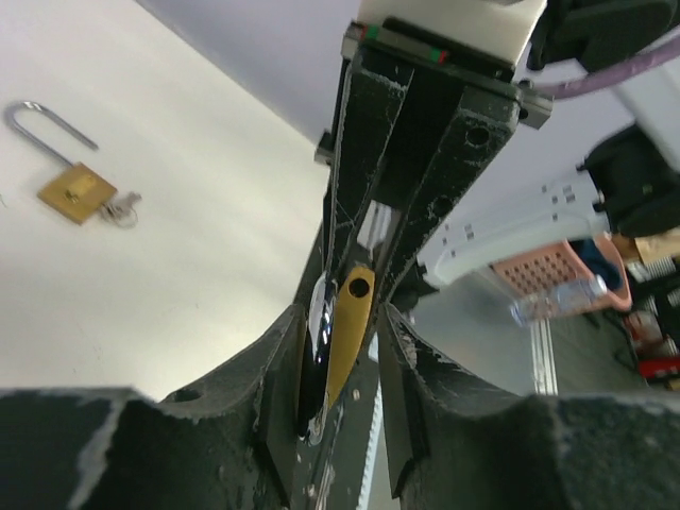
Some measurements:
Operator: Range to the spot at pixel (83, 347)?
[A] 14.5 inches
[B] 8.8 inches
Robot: [A]
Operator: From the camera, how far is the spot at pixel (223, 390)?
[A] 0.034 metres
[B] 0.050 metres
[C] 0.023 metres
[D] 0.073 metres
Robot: [D]
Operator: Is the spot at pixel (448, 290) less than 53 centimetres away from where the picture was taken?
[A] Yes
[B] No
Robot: [B]
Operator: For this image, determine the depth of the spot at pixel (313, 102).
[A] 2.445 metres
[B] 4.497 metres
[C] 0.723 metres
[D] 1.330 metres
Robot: [C]
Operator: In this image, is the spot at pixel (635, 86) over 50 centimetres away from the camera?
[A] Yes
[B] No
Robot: [B]
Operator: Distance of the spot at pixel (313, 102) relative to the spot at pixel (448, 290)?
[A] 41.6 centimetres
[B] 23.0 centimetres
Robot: [A]
